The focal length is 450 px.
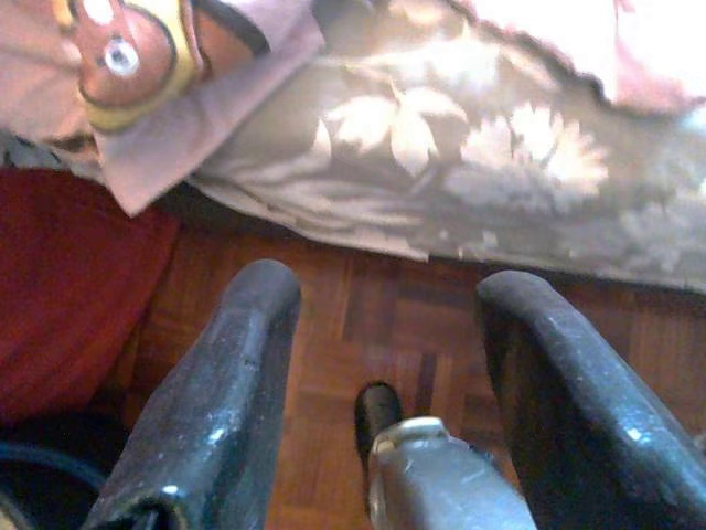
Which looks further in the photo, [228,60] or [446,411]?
[446,411]

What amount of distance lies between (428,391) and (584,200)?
1.415 ft

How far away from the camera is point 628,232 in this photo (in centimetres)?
37.5

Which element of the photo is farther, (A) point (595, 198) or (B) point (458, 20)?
(A) point (595, 198)

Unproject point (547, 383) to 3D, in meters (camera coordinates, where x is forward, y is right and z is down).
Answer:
(0.068, 0.030, 0.018)

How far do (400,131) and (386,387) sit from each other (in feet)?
1.492

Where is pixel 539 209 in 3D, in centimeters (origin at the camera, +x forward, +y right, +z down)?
(35.8, 15.0, -4.6)

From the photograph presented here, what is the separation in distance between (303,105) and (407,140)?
3.01 inches

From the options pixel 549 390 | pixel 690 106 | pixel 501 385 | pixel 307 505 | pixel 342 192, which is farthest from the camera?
pixel 307 505

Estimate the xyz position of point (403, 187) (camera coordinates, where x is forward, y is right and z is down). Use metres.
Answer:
(0.363, 0.040, -0.064)

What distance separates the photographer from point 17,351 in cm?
43.8

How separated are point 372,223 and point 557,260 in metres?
0.196

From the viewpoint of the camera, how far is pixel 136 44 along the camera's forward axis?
21.7cm

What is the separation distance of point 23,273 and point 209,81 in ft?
1.034

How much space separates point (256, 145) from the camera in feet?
1.092

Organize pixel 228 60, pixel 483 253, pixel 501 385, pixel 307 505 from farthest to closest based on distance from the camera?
pixel 307 505
pixel 483 253
pixel 228 60
pixel 501 385

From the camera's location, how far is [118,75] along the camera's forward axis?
23.1cm

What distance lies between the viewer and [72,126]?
0.885 ft

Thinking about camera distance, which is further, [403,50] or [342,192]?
[342,192]

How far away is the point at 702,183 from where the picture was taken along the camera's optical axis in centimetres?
31.2

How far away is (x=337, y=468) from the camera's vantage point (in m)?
0.672

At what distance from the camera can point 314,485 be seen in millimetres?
670

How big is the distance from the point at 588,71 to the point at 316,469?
0.619 metres
